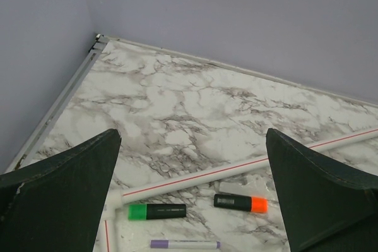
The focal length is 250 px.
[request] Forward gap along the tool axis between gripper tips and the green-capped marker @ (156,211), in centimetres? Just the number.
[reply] 5.5
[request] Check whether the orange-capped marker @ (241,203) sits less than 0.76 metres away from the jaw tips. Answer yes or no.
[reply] Yes
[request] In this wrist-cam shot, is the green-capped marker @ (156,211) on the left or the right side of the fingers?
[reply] left
